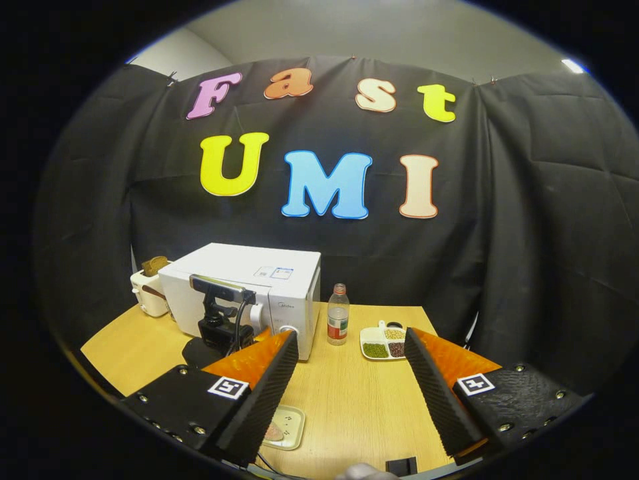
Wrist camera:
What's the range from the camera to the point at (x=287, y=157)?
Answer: Approx. 79.6 cm.
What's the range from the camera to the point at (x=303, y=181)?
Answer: Approx. 81.2 cm.
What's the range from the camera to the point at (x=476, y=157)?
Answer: Approx. 70.2 cm.
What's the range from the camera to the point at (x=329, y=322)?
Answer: Approx. 53.8 cm.
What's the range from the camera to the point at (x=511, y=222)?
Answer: Approx. 56.2 cm.
